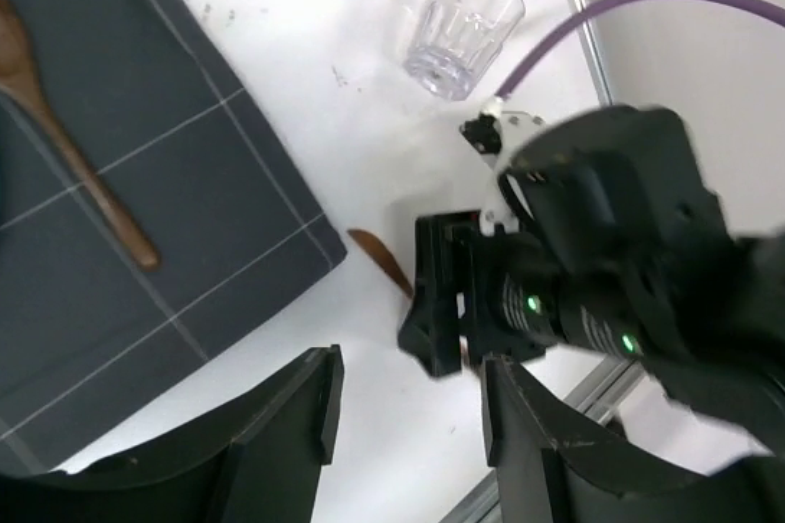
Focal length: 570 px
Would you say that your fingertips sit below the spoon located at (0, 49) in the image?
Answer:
Yes
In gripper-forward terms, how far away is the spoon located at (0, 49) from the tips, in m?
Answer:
Around 0.178 m
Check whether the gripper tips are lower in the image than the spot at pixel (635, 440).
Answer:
No
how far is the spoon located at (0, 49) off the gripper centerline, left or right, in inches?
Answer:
Left: 7.9 in
